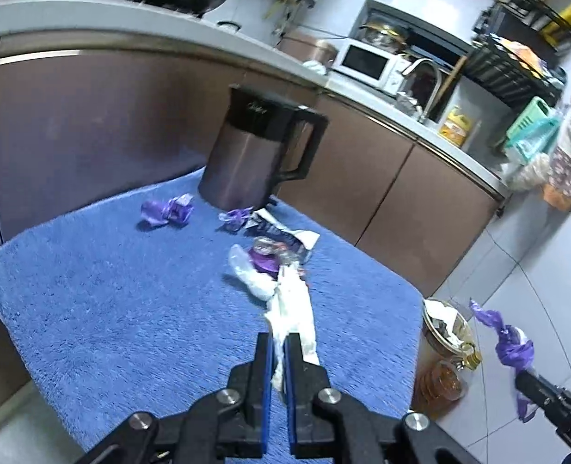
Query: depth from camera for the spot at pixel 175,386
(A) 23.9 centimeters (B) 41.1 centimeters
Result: A
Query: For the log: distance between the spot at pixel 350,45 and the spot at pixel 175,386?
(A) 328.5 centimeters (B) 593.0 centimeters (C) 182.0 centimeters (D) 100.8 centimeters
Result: C
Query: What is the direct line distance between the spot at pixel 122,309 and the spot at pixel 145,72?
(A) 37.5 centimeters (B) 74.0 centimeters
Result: A
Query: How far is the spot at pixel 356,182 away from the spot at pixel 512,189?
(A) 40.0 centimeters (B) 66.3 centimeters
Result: B
